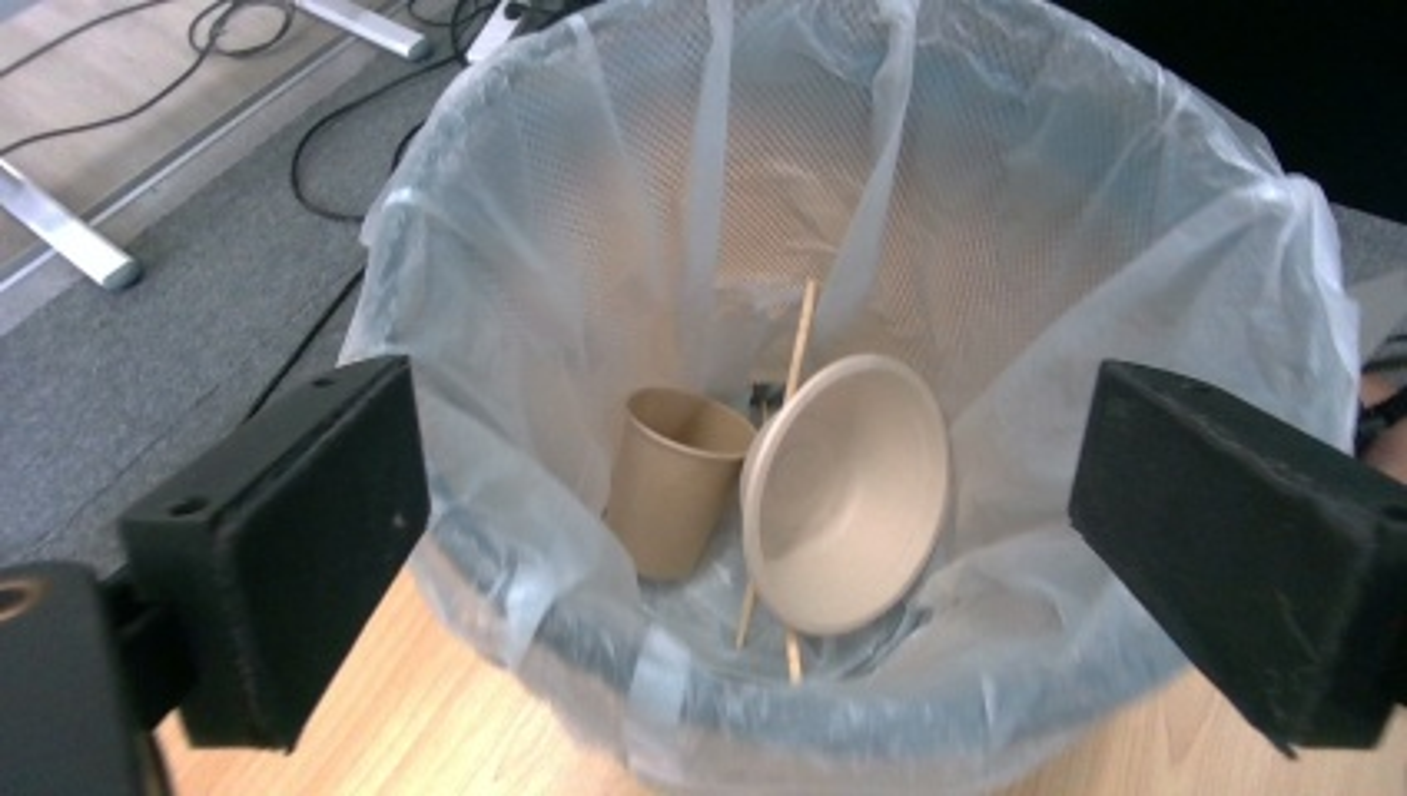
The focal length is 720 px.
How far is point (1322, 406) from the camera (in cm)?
15.5
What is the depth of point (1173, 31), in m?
1.12
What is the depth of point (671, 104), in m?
0.26
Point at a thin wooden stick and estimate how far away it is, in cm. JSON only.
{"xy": [804, 333], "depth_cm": 36.5}
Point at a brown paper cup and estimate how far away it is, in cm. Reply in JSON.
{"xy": [675, 479], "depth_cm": 34.3}
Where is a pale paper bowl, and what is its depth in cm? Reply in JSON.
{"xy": [847, 492], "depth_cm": 35.1}
